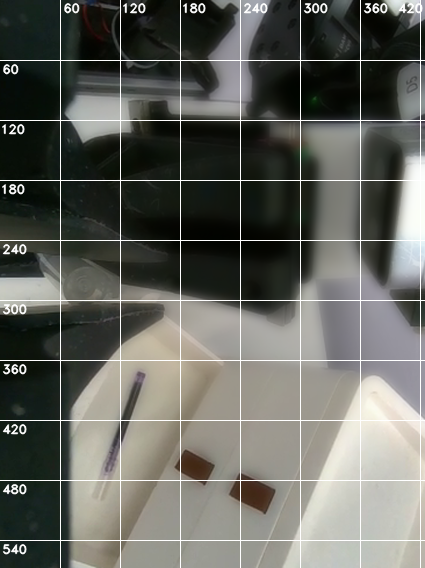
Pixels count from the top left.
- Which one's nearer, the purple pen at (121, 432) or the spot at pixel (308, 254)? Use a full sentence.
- Checking the purple pen at (121, 432) against the spot at pixel (308, 254), the one with less depth is the spot at pixel (308, 254).
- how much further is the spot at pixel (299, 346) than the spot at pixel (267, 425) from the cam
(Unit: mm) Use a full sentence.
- The spot at pixel (299, 346) is more remote from the camera than the spot at pixel (267, 425) by 294 millimetres.
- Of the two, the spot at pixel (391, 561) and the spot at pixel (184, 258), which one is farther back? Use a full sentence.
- Comparing the spot at pixel (391, 561) with the spot at pixel (184, 258), the object at greater depth is the spot at pixel (391, 561).
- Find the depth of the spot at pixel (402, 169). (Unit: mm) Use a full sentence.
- In camera coordinates, the spot at pixel (402, 169) has a depth of 113 millimetres.
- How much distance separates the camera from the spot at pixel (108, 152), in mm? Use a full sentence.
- The scene depth at the spot at pixel (108, 152) is 190 millimetres.
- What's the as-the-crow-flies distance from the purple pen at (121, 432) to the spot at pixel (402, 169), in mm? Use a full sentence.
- The purple pen at (121, 432) and the spot at pixel (402, 169) are 448 millimetres apart.
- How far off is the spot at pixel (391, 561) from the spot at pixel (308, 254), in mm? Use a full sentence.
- The spot at pixel (391, 561) lies at a distance from the spot at pixel (308, 254) of about 372 millimetres.
